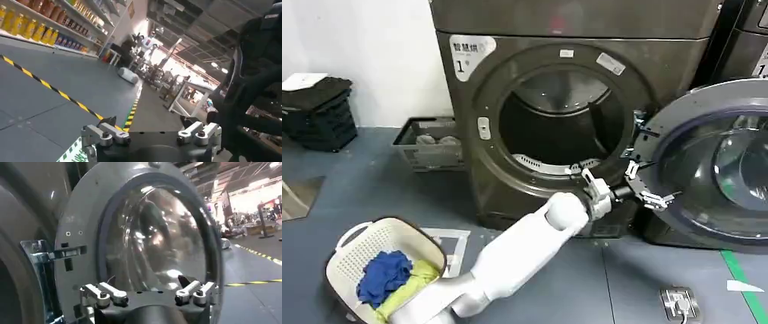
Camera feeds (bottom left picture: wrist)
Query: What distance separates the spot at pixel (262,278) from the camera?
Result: ~154.6 cm.
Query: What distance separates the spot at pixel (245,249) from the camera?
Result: ~346.4 cm.
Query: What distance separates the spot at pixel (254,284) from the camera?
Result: ~142.9 cm.
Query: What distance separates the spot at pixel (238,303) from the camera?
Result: ~116.6 cm.
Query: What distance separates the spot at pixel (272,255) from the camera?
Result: ~232.2 cm.
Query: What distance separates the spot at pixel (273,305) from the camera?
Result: ~103.2 cm.
